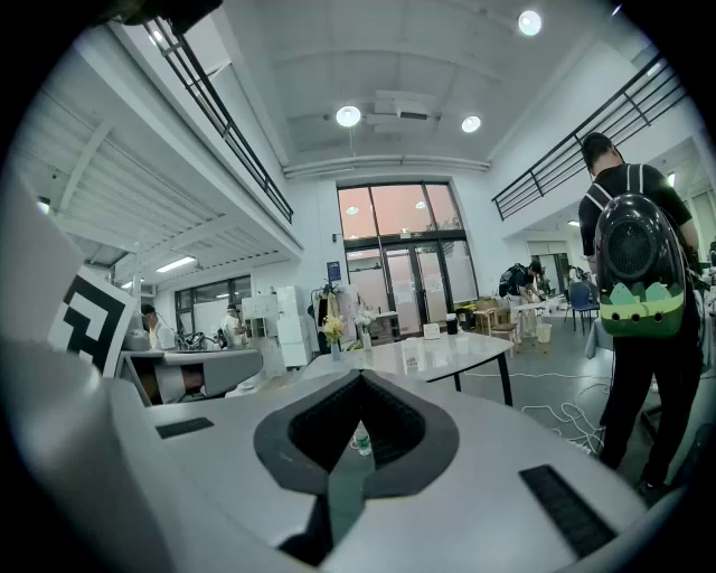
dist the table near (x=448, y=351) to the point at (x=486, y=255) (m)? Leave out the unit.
4.56

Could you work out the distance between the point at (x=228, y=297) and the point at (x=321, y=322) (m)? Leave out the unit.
2.79

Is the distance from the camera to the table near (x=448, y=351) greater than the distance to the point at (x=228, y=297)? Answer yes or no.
no

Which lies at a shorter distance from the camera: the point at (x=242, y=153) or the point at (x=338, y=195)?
point at (x=242, y=153)

